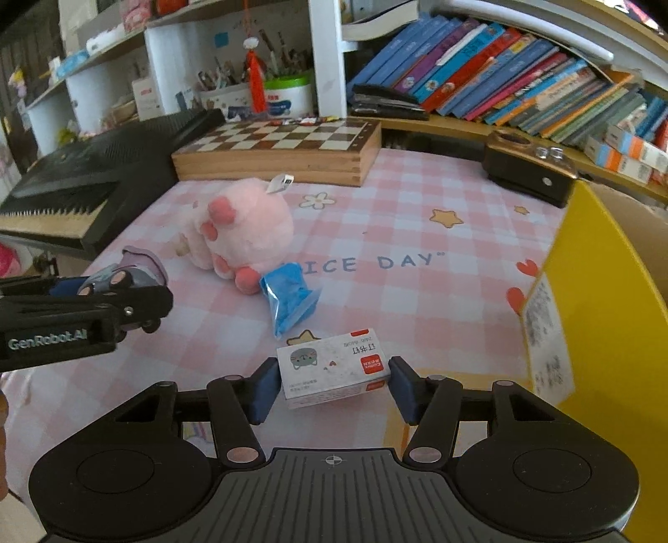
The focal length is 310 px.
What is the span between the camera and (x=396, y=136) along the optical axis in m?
0.46

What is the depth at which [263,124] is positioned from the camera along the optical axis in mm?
433

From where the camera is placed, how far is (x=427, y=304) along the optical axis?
0.23 metres

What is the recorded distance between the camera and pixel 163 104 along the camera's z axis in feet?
1.77

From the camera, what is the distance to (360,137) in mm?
358

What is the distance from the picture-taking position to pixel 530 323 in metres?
0.19

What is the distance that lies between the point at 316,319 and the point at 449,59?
470 millimetres

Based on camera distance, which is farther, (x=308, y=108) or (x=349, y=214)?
(x=308, y=108)

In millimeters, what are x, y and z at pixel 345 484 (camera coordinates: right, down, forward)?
(2, 36, 49)

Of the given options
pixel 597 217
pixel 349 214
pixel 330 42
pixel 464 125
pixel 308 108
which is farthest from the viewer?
pixel 308 108

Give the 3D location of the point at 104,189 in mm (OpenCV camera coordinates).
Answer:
(-393, -168, 402)

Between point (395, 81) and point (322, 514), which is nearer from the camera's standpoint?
point (322, 514)

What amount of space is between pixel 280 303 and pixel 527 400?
0.17m

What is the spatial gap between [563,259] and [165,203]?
1.458 feet

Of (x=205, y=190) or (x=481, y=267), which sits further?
(x=205, y=190)

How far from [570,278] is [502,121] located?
0.44 metres

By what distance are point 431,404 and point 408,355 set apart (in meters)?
0.12

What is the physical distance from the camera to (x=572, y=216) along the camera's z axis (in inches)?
5.49

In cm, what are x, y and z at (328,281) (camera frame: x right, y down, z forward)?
(-0.6, -0.6, 25.0)

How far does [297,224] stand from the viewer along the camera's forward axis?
0.31m

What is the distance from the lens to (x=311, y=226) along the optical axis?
0.997ft

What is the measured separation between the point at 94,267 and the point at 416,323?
1.165 ft

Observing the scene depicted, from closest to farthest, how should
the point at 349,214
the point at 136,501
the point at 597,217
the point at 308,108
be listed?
the point at 136,501 → the point at 597,217 → the point at 349,214 → the point at 308,108
